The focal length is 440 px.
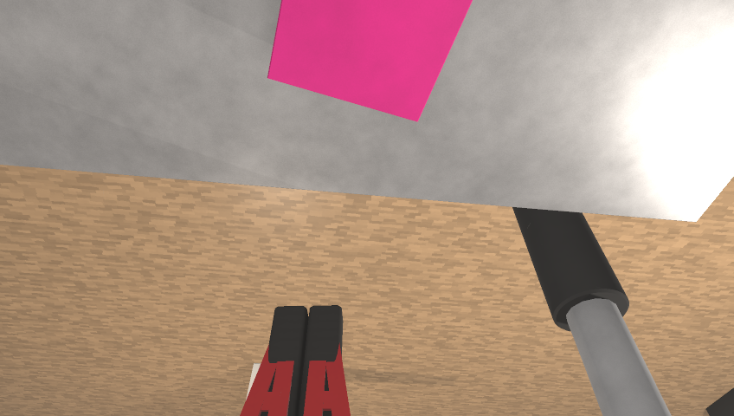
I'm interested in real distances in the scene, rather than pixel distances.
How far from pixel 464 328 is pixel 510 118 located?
1905mm

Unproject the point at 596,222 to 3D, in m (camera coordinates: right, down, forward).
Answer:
(0.869, 0.054, 1.681)

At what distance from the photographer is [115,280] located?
6.304 feet

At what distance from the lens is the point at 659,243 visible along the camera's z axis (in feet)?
5.755

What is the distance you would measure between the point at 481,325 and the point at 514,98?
191.8 centimetres

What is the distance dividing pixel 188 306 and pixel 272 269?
497 millimetres

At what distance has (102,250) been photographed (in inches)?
70.69

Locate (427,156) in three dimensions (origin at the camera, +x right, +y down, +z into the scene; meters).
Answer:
(0.057, -0.049, 0.420)

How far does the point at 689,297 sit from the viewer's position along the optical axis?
1.983 m

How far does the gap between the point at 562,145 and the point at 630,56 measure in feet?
0.292

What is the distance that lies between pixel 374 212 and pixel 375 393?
1421 millimetres

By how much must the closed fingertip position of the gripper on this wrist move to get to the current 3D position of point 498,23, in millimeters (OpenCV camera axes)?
(114, -165, 234)

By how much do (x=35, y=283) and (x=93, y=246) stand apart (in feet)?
1.395

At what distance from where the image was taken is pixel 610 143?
16.12 inches

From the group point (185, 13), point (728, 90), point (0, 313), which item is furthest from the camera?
point (0, 313)

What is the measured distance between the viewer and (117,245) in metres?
1.778

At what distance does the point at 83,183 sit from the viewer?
1.569 metres

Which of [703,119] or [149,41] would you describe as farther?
[703,119]

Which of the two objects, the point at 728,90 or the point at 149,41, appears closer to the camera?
the point at 149,41

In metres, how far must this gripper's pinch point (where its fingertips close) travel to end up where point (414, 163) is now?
0.332

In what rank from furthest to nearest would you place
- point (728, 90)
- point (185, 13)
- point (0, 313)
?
point (0, 313) > point (728, 90) > point (185, 13)

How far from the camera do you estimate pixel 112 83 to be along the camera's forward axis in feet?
1.223

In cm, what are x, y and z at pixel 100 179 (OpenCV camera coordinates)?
(-93.3, -9.9, 155.8)

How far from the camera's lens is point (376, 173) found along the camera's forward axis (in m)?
0.434

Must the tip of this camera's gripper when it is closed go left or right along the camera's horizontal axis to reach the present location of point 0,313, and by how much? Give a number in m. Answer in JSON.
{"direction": "left", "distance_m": 1.705}
